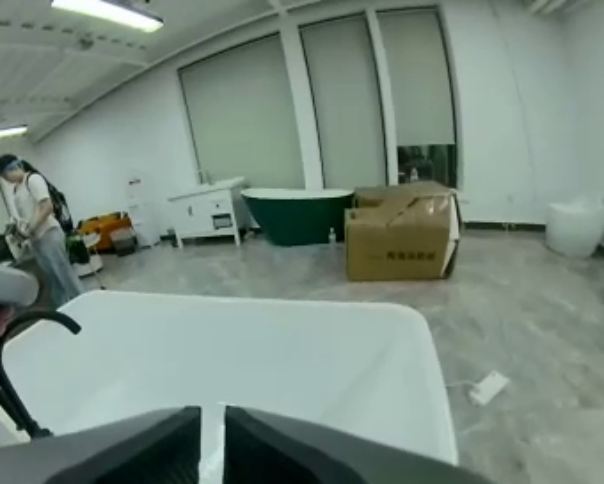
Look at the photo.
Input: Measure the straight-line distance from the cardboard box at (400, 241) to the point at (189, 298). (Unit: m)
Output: around 1.67 metres
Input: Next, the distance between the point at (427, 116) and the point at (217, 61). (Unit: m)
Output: around 2.89 metres
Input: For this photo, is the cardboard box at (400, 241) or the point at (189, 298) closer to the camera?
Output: the point at (189, 298)
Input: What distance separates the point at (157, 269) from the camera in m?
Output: around 3.04 metres
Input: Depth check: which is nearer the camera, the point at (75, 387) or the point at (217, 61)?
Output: the point at (75, 387)
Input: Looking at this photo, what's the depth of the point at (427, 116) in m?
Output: around 3.33 metres
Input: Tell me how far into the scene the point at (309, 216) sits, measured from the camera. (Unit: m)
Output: around 3.15 metres
